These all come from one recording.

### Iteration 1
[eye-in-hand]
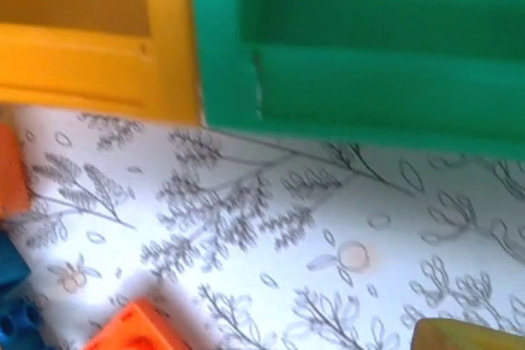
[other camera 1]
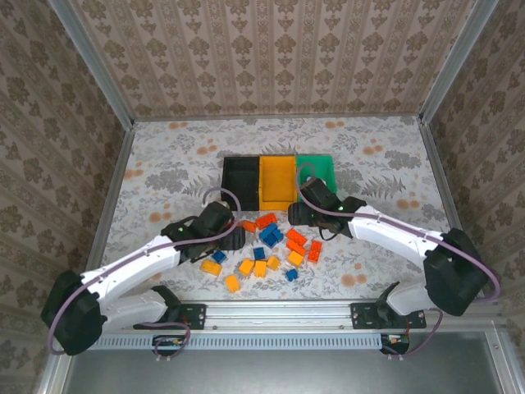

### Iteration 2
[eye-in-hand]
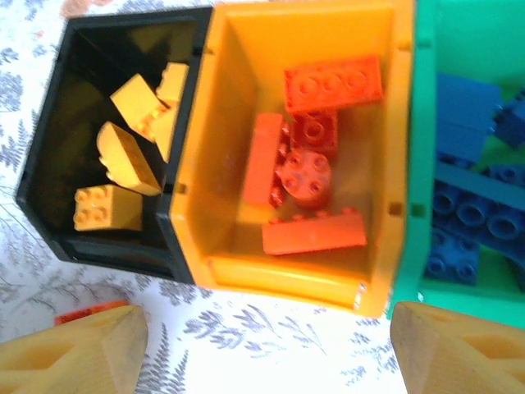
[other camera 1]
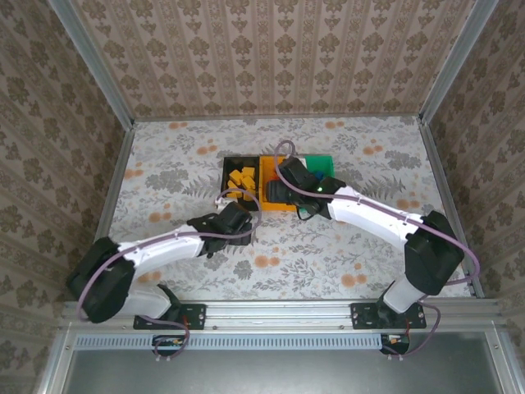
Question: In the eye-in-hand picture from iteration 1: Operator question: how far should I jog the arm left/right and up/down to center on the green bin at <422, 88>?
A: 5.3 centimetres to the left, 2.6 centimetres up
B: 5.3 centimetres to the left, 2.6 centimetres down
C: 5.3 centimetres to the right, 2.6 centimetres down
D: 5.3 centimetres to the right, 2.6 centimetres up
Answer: D


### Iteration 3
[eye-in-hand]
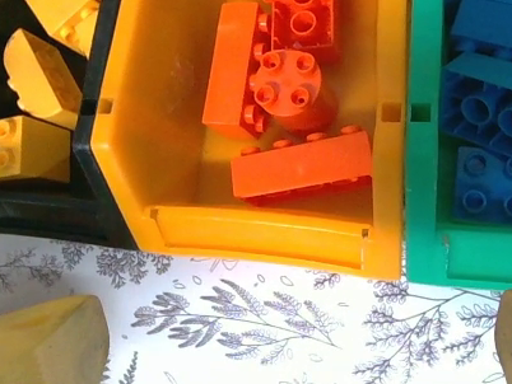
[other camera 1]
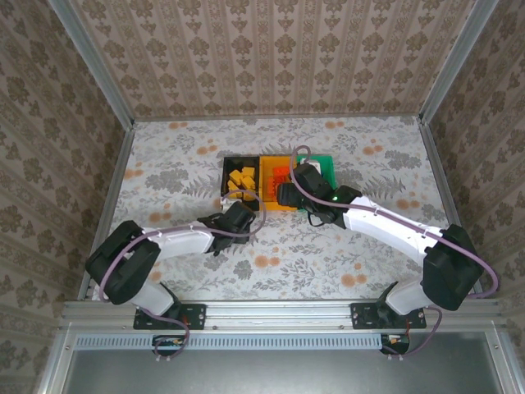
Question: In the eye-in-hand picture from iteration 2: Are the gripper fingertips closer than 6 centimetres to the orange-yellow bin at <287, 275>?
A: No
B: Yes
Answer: A

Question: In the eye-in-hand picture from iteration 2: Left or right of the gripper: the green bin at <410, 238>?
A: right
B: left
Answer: A

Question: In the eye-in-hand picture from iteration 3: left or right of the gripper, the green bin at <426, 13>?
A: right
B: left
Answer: A

